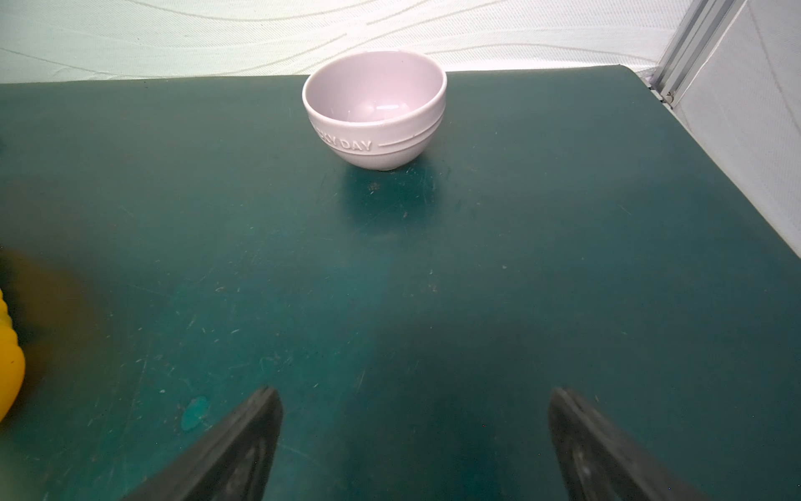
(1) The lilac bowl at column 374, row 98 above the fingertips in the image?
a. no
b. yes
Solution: b.
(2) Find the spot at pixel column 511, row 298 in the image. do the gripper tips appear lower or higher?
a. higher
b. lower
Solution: b.
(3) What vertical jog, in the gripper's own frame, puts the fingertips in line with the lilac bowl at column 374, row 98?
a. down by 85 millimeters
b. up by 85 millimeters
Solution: b.
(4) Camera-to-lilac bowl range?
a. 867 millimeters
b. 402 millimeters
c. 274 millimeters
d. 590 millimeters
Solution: c.
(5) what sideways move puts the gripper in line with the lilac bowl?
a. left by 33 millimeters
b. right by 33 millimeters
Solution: a.
